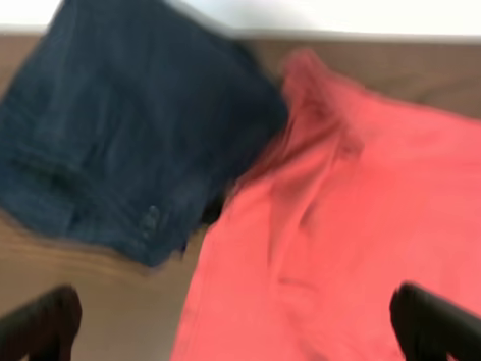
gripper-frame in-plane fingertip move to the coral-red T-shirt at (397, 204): 192 mm right, then 123 mm down
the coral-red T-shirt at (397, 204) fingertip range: 356 mm
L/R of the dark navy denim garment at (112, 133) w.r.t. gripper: left
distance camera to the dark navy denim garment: 330 mm
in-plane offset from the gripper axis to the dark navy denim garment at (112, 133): 124 mm left, then 27 mm down
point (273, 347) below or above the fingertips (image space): below
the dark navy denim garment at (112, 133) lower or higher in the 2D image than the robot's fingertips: higher
